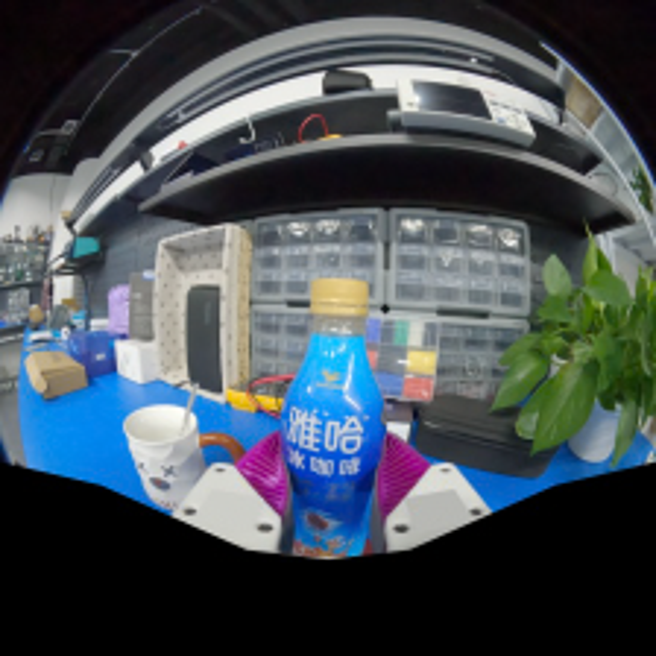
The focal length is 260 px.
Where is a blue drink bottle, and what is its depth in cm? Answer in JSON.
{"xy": [332, 431], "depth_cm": 9.8}
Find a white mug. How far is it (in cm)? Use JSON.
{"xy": [168, 461], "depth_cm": 16.3}
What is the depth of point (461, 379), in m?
0.418
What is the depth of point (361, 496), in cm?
10.7
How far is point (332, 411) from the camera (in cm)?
10.0
